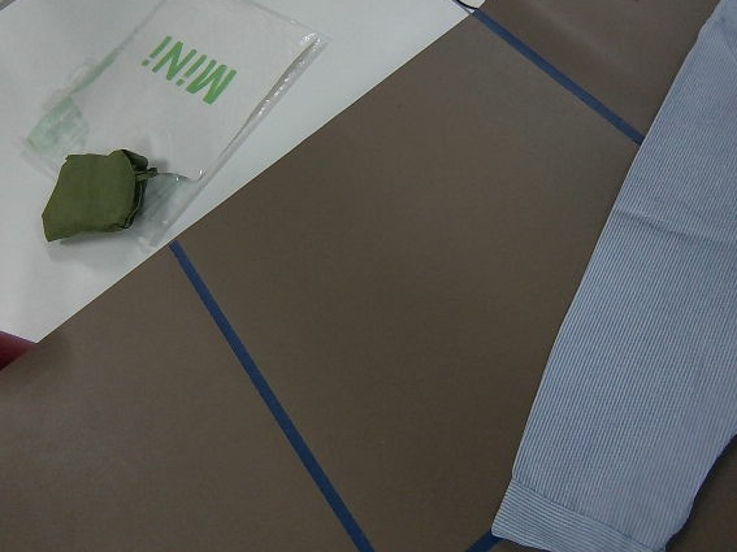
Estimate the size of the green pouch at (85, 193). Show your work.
Actual size ≈ 12.2 cm
Endpoints: (49, 199), (144, 185)
Size in pixels = √((144 − 49)² + (199 − 185)²) = 96 px
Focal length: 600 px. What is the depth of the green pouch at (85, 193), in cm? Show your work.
Distance from the camera = focal length × actual size ÷ size in pixels = 600 × 12.2 ÷ 96 = 76.2 cm
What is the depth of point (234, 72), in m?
0.82
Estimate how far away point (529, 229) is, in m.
0.54
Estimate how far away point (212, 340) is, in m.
0.55
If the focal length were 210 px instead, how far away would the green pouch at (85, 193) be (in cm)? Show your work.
Distance from the camera = focal length × actual size ÷ size in pixels = 210 × 12.2 ÷ 96 = 26.7 cm
